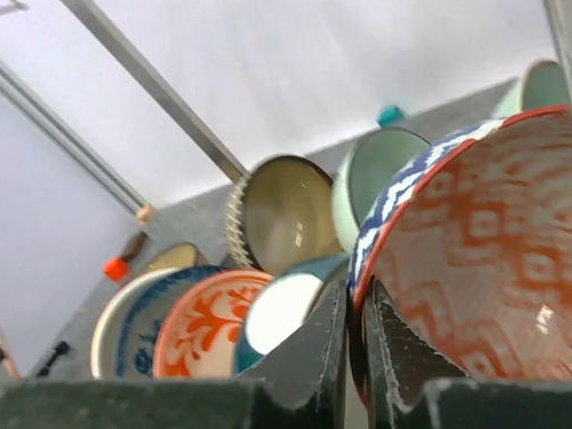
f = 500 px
the blue-and-white patterned bowl near <498, 246> vs pixel <178, 137>, which is further away
Reply in plain English.
=> pixel <178, 137>
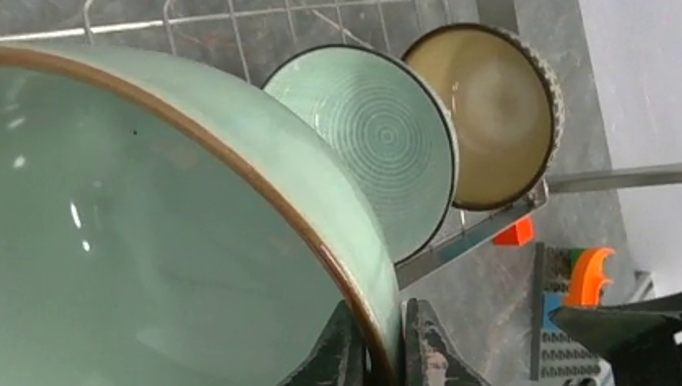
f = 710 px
the pale green bowl near <85, 253> vs pixel <345, 38>, which is further away
Reply in plain English.
=> pixel <345, 38>
